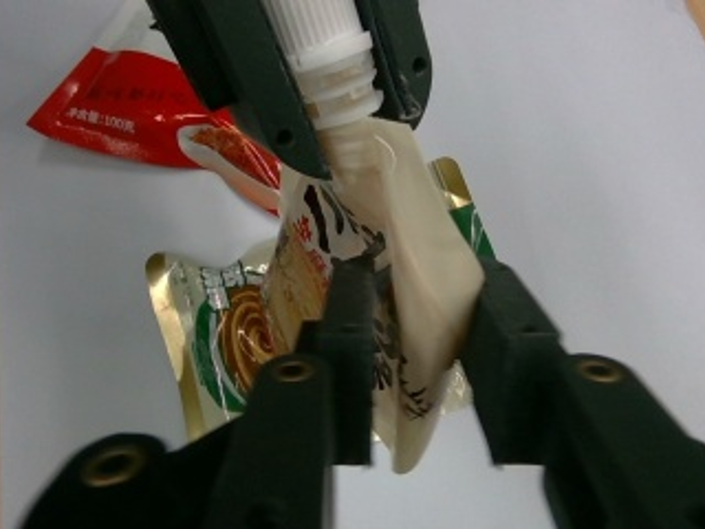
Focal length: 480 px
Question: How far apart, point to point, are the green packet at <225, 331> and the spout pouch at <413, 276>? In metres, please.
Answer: 0.175 m

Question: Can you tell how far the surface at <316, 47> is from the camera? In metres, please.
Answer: 0.081 m

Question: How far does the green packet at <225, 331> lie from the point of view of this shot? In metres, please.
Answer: 0.233 m

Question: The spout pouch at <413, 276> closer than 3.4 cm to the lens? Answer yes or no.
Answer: no

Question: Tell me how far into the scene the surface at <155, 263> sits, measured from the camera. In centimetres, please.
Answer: 25.1 cm

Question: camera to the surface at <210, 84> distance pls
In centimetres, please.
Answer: 8.6 cm

